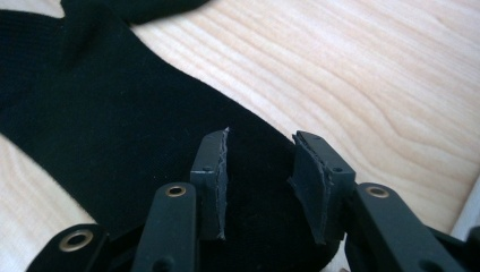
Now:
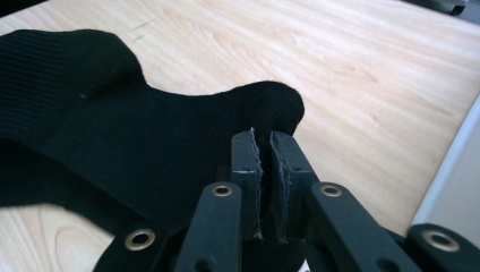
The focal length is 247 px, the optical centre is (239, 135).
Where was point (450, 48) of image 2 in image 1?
out of view
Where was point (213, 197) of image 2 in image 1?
on the gripper
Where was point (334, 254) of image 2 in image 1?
on the gripper
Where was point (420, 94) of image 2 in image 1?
out of view
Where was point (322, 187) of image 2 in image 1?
on the gripper
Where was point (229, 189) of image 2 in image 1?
on the gripper
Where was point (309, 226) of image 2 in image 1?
on the gripper
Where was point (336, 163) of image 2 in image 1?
[391, 66]
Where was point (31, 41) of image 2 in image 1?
moved
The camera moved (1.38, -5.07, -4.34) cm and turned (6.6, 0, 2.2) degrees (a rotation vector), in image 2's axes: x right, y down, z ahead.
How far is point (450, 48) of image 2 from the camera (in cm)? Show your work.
Same point in image 1: out of view, so can't triangulate
Depth: about 28.6 cm
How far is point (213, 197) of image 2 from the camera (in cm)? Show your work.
Same point in image 1: it moves with the camera, so can't triangulate
Depth: about 6.6 cm
